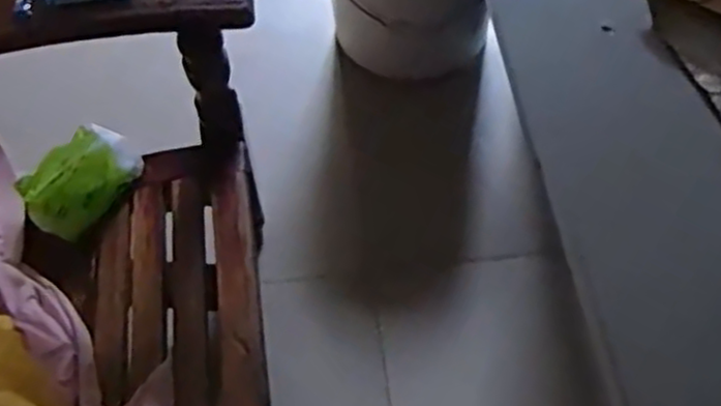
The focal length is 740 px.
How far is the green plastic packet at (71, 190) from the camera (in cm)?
81.6
